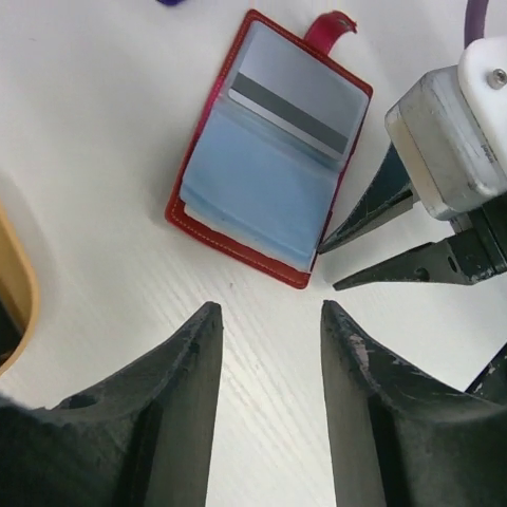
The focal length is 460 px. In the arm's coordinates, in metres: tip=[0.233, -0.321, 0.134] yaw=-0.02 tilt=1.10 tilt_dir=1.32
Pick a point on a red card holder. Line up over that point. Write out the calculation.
Red card holder: at (333, 23)
Going straight down, the gripper lands at: (183, 320)
Gap right in the image ≈ 0.094 m
Gap up in the image ≈ 0.203 m
Image right, in the arm's axes = (cos(yaw), sin(yaw)) = (cos(-0.02), sin(-0.02)) = (1.000, -0.020)
Image up, in the arm's axes = (-sin(yaw), cos(yaw)) = (0.020, 1.000)
Move = gap right × image right + gap up × image up = 0.094 × (1.000, -0.020) + 0.203 × (0.020, 1.000) = (0.098, 0.201) m
Target = tip + move = (0.233, -0.321) + (0.098, 0.201) = (0.331, -0.120) m
Distance to move = √(0.098² + 0.201²) = 0.224 m
Lined up to begin with (within 0.02 m)? 0.224 ≥ 0.02, so no
